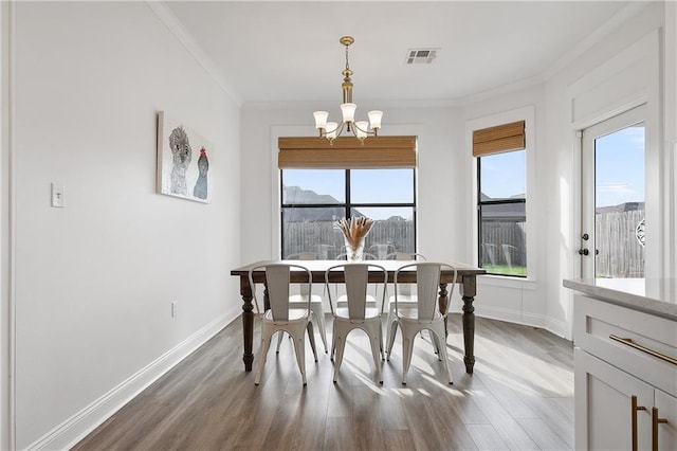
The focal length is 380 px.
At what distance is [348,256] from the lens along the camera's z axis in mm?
3699

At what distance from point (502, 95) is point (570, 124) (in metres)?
1.07

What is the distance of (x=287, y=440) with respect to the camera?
1.98 m

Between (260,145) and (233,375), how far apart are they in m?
3.12

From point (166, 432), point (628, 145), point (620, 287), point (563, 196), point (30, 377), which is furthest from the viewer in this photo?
point (563, 196)

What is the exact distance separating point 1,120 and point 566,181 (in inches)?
169

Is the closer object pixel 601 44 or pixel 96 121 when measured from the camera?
pixel 96 121

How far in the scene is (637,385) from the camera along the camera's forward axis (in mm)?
1080

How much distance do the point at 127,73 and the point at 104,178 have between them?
747 mm

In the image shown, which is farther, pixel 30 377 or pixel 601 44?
pixel 601 44

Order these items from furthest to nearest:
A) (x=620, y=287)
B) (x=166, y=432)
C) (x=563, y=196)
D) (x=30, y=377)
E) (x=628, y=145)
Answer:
(x=563, y=196) > (x=628, y=145) > (x=166, y=432) > (x=30, y=377) > (x=620, y=287)

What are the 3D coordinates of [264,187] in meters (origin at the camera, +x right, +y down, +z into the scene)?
(-0.97, -0.50, 5.08)

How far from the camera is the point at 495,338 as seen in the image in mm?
3814

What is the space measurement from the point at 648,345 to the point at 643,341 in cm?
2

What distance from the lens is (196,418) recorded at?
2.22m

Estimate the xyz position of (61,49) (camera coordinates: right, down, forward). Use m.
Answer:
(-1.37, -0.88, 1.91)

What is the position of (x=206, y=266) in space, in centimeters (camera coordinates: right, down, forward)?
(-132, 41, 384)

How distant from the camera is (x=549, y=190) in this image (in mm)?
4133

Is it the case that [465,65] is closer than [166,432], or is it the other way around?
[166,432]

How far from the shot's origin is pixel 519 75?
4211 mm

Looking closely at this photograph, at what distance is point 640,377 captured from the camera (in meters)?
1.07

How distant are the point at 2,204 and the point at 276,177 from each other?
3.58 meters

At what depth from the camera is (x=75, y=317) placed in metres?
1.98
